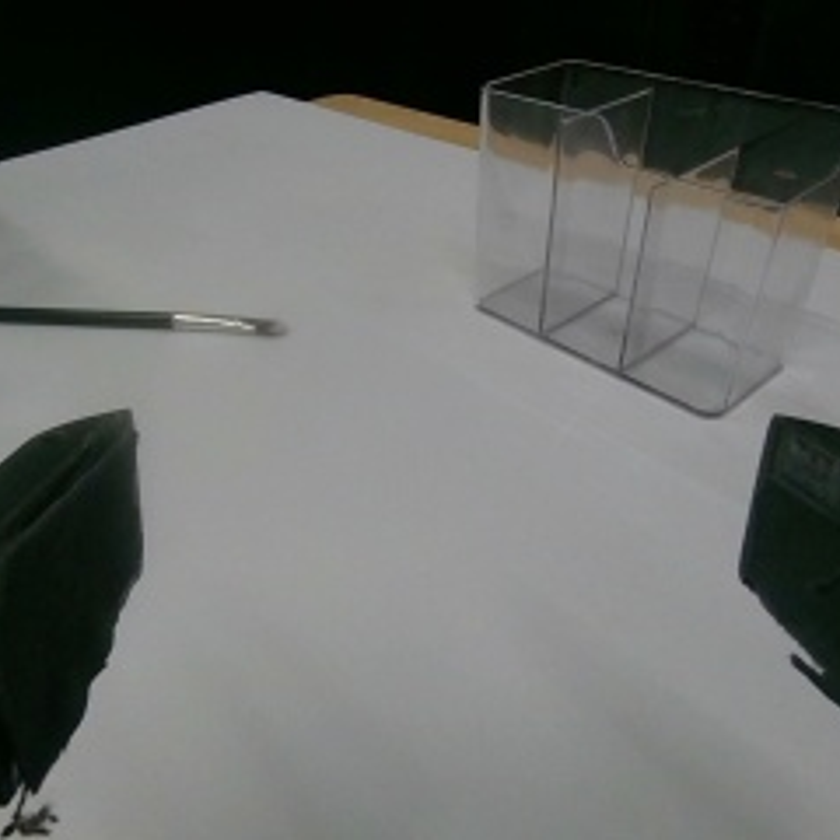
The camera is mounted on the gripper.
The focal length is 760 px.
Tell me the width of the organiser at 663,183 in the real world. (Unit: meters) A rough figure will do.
Roughly 0.13 m.
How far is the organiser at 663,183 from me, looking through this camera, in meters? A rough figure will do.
Roughly 0.26 m.
